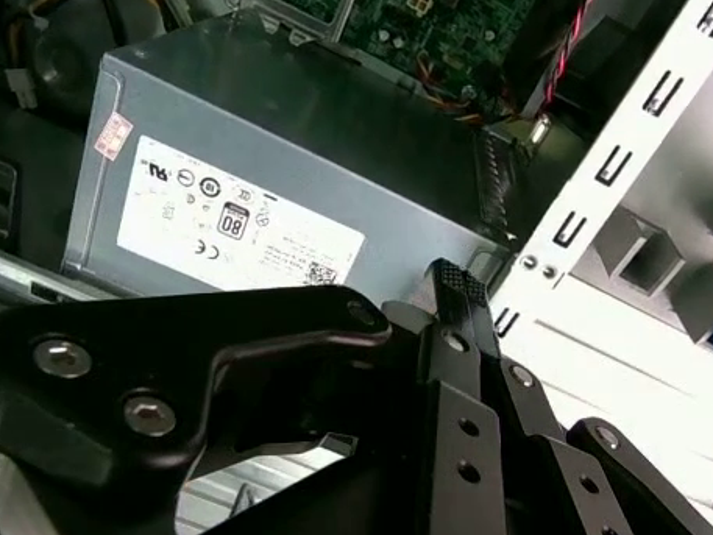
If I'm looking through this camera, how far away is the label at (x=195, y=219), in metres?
It's about 0.208 m away.

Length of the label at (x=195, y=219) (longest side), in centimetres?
Maybe 7.7 cm.

